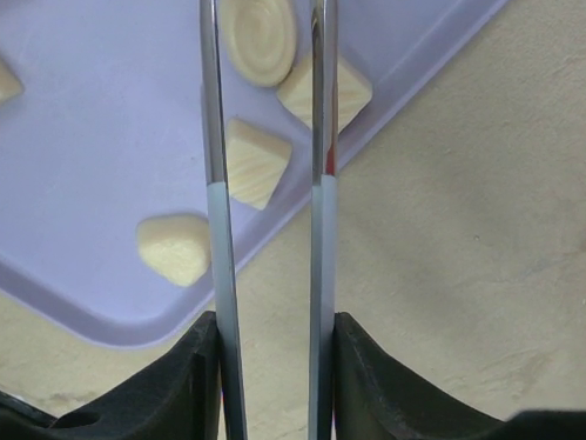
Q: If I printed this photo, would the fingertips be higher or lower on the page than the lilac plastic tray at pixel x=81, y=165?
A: lower
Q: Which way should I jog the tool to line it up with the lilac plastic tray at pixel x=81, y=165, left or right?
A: left
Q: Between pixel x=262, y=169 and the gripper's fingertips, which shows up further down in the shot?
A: the gripper's fingertips
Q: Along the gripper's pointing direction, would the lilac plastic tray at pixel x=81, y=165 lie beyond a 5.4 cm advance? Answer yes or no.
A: yes
